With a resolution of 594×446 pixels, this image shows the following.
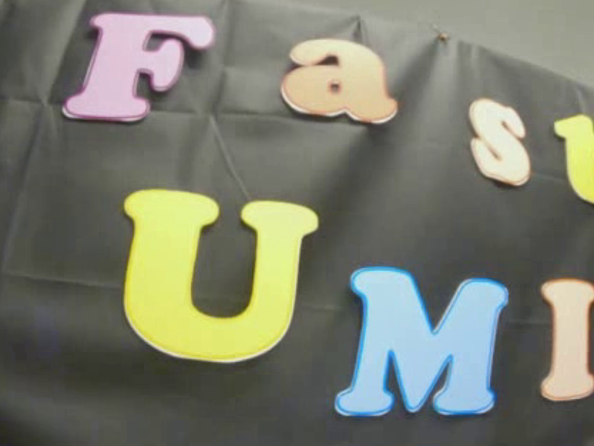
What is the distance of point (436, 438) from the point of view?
0.81m

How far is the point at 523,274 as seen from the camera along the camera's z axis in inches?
37.75

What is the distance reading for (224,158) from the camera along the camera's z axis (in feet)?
2.98

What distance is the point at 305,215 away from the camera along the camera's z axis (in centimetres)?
89.3

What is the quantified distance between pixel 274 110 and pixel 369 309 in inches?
20.11

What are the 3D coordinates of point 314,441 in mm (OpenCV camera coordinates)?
(46, 452, 755)

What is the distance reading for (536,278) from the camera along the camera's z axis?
0.96m

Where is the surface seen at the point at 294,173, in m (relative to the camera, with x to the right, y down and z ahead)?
(-0.004, -0.115, 0.922)

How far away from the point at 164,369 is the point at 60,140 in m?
0.56

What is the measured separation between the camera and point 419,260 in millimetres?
911

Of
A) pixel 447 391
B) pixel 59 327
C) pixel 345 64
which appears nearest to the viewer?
pixel 59 327

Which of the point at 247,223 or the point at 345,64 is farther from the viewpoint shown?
the point at 345,64

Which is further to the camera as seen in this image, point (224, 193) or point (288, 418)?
point (224, 193)

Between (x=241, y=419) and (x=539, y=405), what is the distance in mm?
692

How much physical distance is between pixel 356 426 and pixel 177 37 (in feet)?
3.45

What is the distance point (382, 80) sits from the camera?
3.394ft

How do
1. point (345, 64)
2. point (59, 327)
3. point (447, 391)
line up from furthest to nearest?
point (345, 64), point (447, 391), point (59, 327)

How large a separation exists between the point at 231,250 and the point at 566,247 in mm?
834

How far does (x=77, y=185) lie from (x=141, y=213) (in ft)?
0.48

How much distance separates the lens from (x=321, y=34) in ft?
3.50

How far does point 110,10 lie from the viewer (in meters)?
0.97

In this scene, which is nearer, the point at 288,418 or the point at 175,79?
the point at 288,418

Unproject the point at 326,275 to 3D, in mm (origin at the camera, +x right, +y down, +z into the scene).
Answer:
(59, 114, 871)
